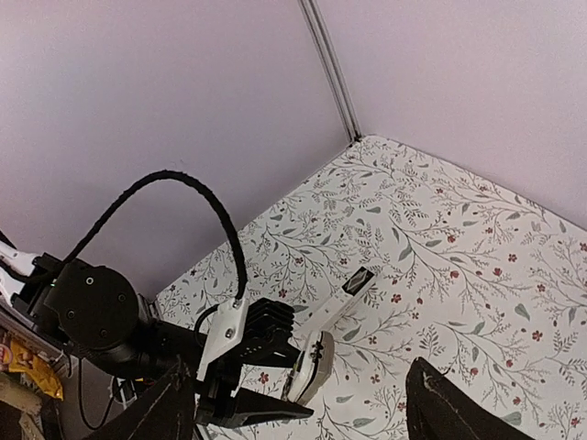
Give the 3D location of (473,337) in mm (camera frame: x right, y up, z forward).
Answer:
(257, -173, 379)

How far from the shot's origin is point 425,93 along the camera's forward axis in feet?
1.88

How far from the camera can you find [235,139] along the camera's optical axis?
70.2cm

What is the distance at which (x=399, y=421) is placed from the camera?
342mm

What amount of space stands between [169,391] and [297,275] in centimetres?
51.7

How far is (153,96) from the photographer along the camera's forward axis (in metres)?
0.56

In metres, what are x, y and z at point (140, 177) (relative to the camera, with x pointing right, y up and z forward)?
(-0.332, 0.087, 0.615)

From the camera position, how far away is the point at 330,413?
38.4 cm

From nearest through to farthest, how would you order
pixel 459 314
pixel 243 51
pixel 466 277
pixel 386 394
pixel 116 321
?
1. pixel 116 321
2. pixel 386 394
3. pixel 459 314
4. pixel 466 277
5. pixel 243 51

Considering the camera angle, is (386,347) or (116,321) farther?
(386,347)

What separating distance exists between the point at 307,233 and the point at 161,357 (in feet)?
1.51

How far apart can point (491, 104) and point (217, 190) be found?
61.2cm

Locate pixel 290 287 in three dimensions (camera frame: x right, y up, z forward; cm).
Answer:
(-0.9, -12.9, 57.1)

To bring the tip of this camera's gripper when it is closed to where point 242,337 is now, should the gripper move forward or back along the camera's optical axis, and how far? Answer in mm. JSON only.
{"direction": "forward", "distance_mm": 98}

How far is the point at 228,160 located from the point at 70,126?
1.208ft

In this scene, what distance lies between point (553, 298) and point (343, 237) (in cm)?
40.2

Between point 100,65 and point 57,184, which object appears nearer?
point 100,65

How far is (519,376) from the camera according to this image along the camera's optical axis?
0.31 meters

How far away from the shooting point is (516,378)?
31.1 centimetres

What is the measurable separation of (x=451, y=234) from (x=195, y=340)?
1.515ft

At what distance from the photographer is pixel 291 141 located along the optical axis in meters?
0.79

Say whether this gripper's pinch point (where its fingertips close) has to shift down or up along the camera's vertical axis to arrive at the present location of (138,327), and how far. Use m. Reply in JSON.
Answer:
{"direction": "down", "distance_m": 0.020}

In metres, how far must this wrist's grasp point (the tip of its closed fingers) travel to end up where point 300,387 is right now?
0.15

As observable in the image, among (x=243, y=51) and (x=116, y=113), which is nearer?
(x=116, y=113)

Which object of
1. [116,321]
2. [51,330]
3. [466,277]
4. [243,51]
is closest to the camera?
[116,321]

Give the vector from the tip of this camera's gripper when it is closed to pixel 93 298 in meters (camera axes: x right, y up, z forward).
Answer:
(-0.132, 0.000, 0.076)

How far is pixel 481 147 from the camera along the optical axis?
53.7 cm
